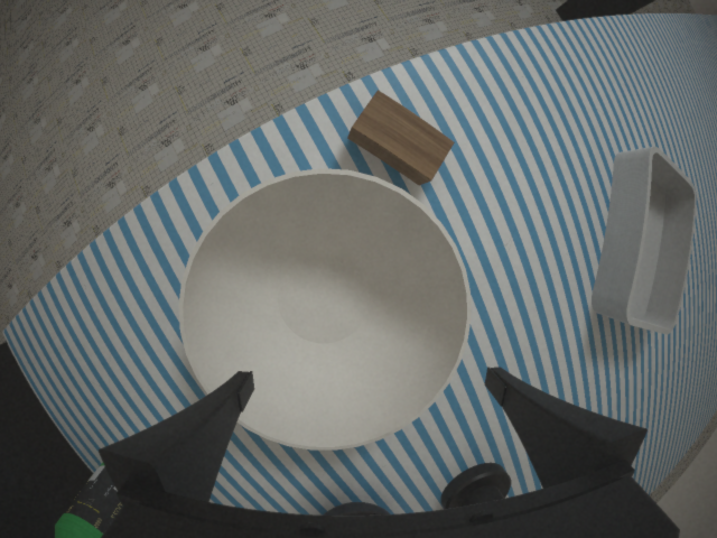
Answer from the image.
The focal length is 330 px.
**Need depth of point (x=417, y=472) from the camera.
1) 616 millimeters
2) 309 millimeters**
2

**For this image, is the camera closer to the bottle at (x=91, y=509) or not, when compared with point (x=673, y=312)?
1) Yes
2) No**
1

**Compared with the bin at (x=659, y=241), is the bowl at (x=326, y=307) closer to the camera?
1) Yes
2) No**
1

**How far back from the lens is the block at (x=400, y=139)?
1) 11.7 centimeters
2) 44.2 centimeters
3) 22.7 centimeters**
3

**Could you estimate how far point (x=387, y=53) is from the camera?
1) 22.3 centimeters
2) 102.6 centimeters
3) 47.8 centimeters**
2

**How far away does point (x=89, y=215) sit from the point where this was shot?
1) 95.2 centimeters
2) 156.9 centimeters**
1

